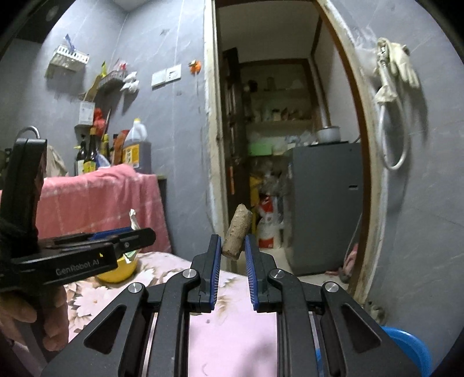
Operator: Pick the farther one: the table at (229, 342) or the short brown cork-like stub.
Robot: table
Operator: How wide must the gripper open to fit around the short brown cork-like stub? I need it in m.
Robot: 0.013
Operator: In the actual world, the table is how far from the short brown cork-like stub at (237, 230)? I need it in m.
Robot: 0.177
